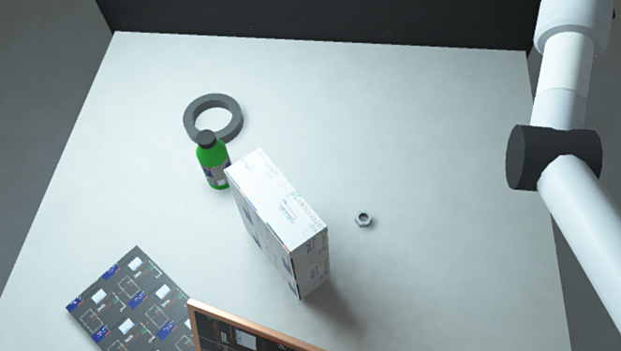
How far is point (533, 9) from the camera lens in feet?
3.132

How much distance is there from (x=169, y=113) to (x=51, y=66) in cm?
154.8

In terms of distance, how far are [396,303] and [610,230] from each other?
0.415m

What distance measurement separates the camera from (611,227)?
42.6cm

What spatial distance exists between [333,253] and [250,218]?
0.168m

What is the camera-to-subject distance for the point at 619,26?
2.215 meters

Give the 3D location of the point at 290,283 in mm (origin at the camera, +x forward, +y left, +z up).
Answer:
(774, 29, -162)

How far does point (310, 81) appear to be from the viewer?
1030 millimetres

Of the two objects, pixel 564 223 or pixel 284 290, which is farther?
pixel 284 290

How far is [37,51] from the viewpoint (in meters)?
2.307

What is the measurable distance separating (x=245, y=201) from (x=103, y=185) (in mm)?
368

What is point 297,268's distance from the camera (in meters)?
0.693

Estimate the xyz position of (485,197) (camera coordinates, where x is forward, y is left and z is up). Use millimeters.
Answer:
(877, -303, -37)

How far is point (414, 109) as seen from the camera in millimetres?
982

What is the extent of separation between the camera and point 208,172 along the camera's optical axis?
86.5cm
